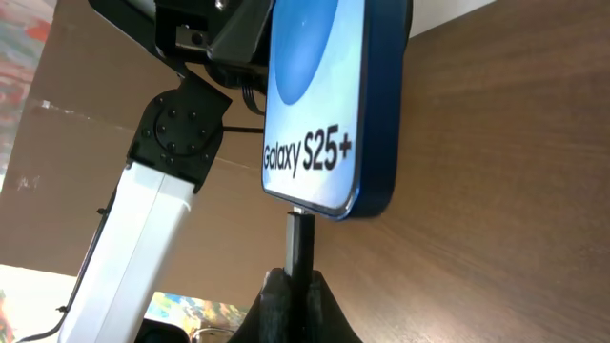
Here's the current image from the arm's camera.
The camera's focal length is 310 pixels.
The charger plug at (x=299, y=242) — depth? 3.5 in
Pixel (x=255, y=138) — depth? 35.4 in
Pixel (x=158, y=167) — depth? 9.3 in
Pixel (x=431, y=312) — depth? 17.3 in
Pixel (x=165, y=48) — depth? 7.4 in
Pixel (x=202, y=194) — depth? 35.2 in
